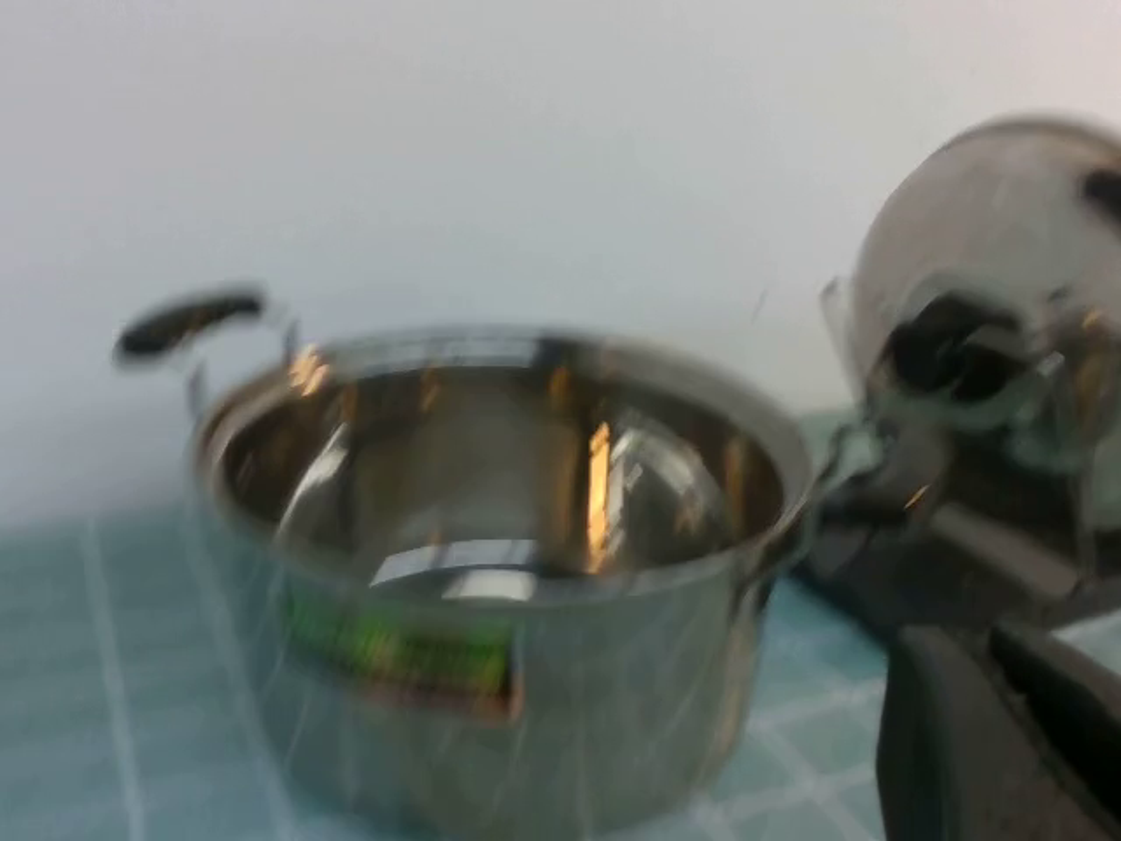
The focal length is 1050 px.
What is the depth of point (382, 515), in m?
0.527
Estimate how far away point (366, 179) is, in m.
0.586
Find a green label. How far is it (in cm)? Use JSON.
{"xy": [410, 664], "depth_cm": 34.5}
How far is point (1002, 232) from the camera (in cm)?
49.3
